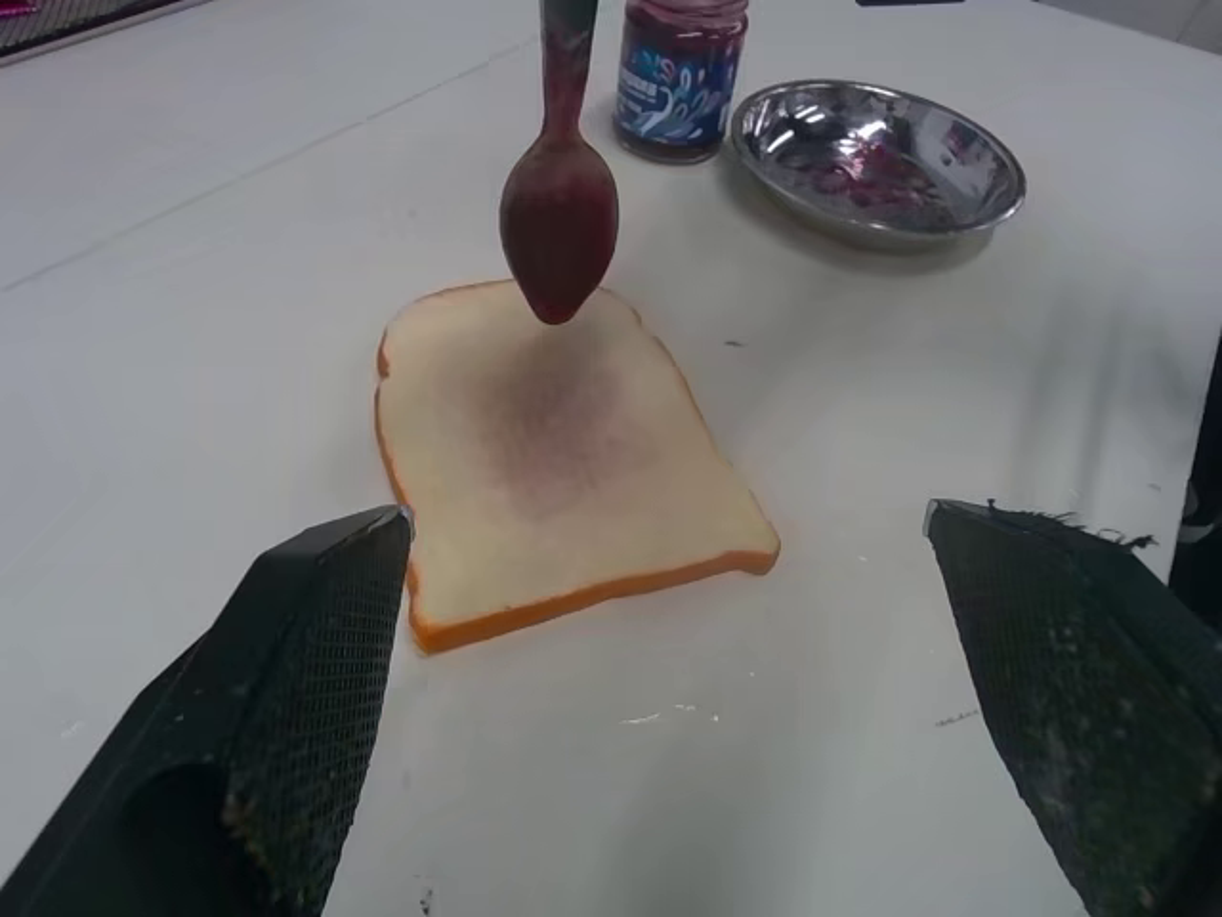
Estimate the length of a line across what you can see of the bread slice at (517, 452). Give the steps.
Real size: about 10.1 cm
Endpoints: (391, 483), (697, 409)
Apparent size = sqrt((697 - 391)^2 + (483 - 409)^2) = 315 px
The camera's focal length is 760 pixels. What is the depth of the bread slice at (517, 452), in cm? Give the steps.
Distance = focal length * real size / apparent size = 760 * 10.1 / 315 = 24.4 cm
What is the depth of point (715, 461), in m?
0.240
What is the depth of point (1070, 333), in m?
0.322
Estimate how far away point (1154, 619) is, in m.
0.064
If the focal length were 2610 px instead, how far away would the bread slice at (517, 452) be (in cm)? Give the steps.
Distance = focal length * real size / apparent size = 2610 * 10.1 / 315 = 83.7 cm
